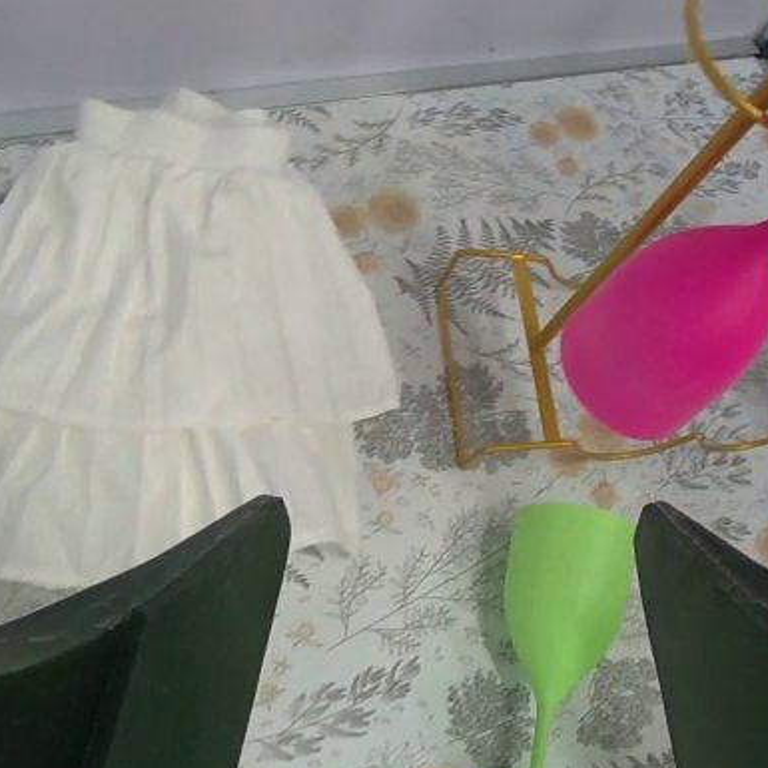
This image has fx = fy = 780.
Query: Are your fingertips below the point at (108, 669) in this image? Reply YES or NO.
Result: NO
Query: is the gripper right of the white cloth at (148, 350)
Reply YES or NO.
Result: YES
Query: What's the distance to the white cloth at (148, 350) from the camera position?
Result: 46.9 cm
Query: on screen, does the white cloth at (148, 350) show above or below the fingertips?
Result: above
